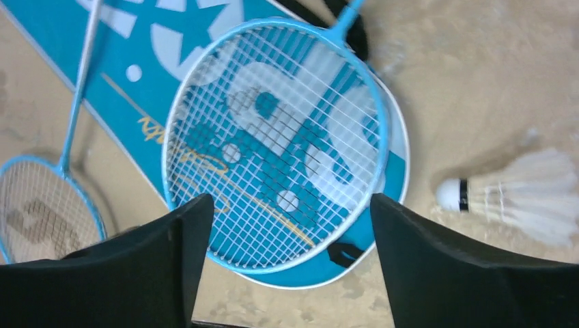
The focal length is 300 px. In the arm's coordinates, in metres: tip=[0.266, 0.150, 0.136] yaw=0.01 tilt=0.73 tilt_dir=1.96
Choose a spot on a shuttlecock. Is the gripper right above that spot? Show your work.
Shuttlecock: at (524, 196)
Spot straight below the gripper: (334, 157)
Offset right in the picture ~ 0.151 m
Offset up in the picture ~ -0.027 m
Picture right, in the arm's axes = (cos(yaw), sin(yaw)) = (cos(0.01), sin(0.01)) = (1.000, 0.010)
Picture up, in the arm's axes = (-sin(yaw), cos(yaw)) = (-0.010, 1.000)
Move = offset right * picture right + offset up * picture up = 0.151 * (1.000, 0.010) + (-0.027) * (-0.010, 1.000) = (0.151, -0.025) m
New position = tip + move = (0.266, 0.150) + (0.151, -0.025) = (0.417, 0.125) m
Distance to move = sqrt(0.151**2 + (-0.025)**2) = 0.153 m
Lined up (within 0.02 m)? 0.153 >= 0.02, so no
